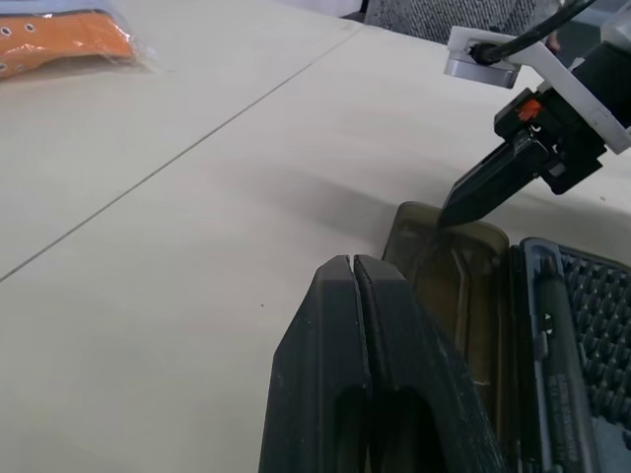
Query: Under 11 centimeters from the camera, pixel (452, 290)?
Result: no
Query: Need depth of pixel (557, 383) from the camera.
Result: 17.4 centimeters
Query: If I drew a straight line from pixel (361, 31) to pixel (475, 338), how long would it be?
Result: 63.6 centimeters
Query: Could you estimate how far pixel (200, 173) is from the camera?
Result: 29.3 centimeters
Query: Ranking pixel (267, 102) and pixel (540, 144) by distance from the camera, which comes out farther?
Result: pixel (267, 102)
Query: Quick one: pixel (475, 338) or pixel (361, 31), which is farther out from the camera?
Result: pixel (361, 31)
